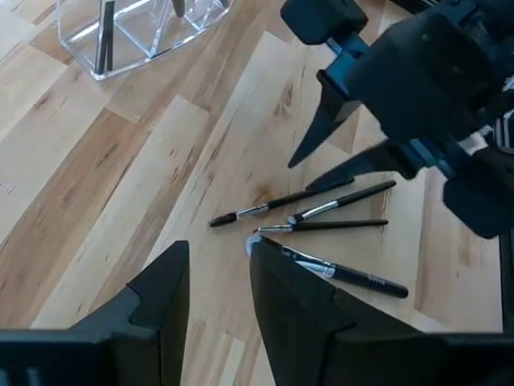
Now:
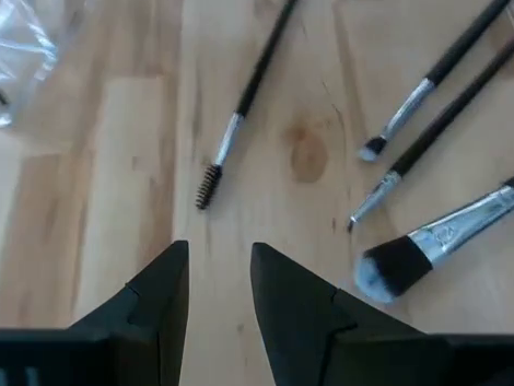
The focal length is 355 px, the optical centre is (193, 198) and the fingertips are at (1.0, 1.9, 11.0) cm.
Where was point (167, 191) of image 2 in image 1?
[181, 182]
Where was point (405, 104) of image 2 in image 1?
[320, 206]
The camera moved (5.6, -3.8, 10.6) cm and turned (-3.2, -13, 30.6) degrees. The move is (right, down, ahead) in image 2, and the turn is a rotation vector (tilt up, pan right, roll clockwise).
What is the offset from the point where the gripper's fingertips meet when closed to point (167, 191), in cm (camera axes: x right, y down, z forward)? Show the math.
In image 1: (181, 182)
Lens distortion: small
Without the rotation = (181, 182) rotated by (3.2, 13, -30.6) degrees = (247, 150)
Shift in x = 247 - 167 = 80 px
Pixels from centre = 247 - 193 = 54 px
Depth = (focal length * move right - pixels from centre * move ahead) / shift = (355 * 5.6 - 54 * 10.6) / 80 = (1988 - 572.4) / 80 = 1415.6 / 80 = 17.7 cm
Right of the camera = (x - centre x) * depth / focal length = (167 - 193) * 17.7 / 355 = -1.3 cm
Down from the camera = (y - centre y) * depth / focal length = (191 - 198) * 17.7 / 355 = -0.3 cm
From the fingertips = (right, down, depth) - fingertips = (-1.3, -0.3, 17.7) - (1.0, 1.9, 11.0) = (-2.3, -2.2, 6.7) cm
Would closing now pinch that exact spot? no
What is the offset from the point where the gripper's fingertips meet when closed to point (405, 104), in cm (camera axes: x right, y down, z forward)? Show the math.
In image 1: (320, 206)
Lens distortion: small, but the point shifts too little to triangulate reliably
Depth: about 17.4 cm
Right of the camera = (x - centre x) * depth / focal length = (405 - 193) * 17.4 / 355 = 10.4 cm
Down from the camera = (y - centre y) * depth / focal length = (104 - 198) * 17.4 / 355 = -4.6 cm
From the fingertips = (right, down, depth) - fingertips = (10.4, -4.6, 17.4) - (1.0, 1.9, 11.0) = (9.4, -6.5, 6.4) cm
Would closing now pinch that exact spot? no
